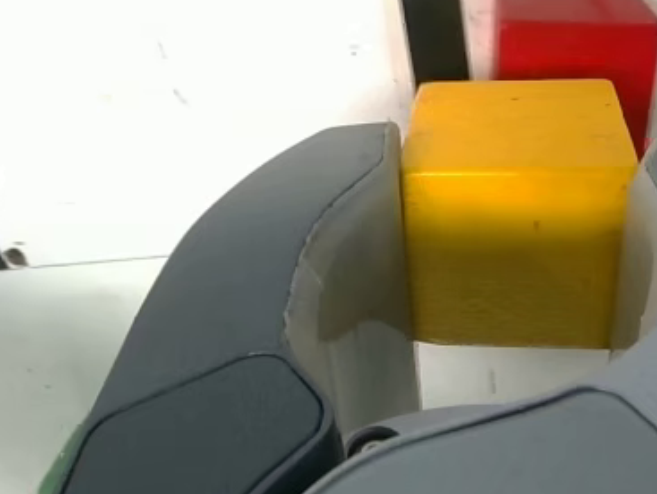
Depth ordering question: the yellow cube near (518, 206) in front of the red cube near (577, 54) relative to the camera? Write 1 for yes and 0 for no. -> 1
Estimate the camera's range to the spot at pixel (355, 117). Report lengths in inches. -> 8.9 inches.
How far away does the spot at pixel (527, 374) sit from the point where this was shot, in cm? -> 27.0 centimeters.
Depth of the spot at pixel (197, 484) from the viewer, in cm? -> 6.7 centimeters.
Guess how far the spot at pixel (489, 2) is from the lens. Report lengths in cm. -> 19.7 centimeters.
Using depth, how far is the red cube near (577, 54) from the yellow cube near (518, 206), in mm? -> 59 millimeters.
